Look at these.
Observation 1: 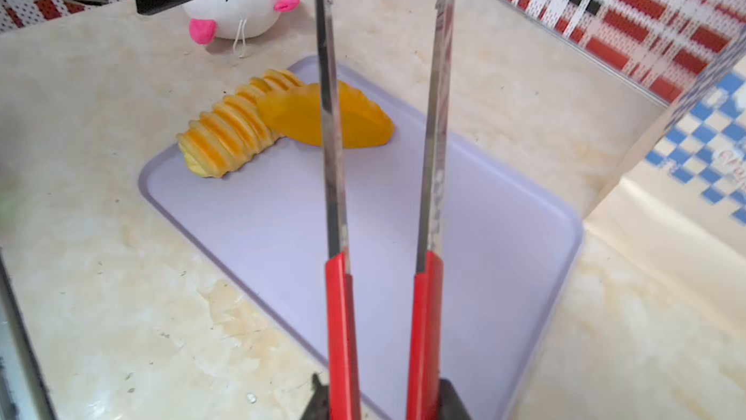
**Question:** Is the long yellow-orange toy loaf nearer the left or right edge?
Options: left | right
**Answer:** left

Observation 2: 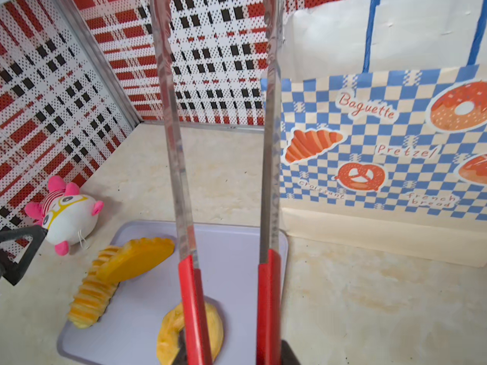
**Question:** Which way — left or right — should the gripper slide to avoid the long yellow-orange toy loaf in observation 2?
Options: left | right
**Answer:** right

